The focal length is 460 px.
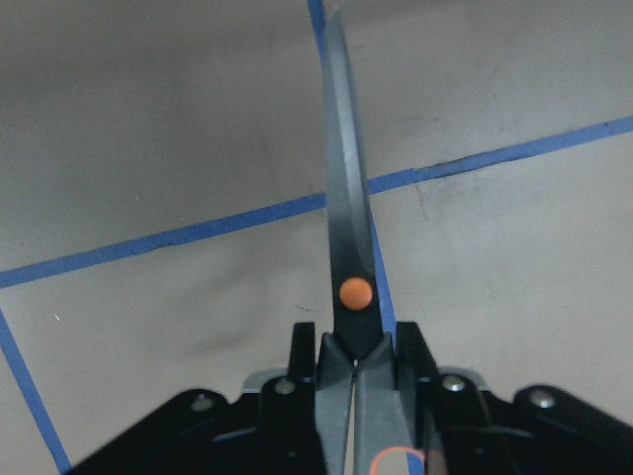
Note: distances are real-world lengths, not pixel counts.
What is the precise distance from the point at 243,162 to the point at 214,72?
5.5cm

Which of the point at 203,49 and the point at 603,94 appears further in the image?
the point at 603,94

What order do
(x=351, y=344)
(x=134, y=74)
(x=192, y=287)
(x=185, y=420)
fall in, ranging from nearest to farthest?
(x=185, y=420) → (x=351, y=344) → (x=134, y=74) → (x=192, y=287)

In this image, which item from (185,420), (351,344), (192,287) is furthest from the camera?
(192,287)

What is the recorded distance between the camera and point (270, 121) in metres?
0.279

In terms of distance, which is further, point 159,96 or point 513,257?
point 513,257

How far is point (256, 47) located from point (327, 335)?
19.6 centimetres

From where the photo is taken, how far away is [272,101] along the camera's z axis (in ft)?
0.909

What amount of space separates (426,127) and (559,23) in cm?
10.4

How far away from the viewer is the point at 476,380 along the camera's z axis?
11.1 cm

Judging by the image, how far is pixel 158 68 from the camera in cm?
26.7

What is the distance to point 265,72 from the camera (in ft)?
0.899

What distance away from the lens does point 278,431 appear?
0.091 meters

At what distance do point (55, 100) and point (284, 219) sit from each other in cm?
14.9

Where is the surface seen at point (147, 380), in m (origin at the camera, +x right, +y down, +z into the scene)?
(-0.114, 0.095, 0.302)

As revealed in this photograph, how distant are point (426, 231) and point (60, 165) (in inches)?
9.02

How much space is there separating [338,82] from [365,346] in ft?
0.275

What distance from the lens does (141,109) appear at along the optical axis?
0.886 feet

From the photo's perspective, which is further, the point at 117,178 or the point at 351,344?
the point at 117,178

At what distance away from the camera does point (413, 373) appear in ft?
0.389

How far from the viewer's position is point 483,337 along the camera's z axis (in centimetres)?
32.0

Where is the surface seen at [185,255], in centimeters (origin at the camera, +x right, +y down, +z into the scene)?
(-8.5, 1.2, 28.8)

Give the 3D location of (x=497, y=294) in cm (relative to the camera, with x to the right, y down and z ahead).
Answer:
(12.1, 4.0, 31.5)
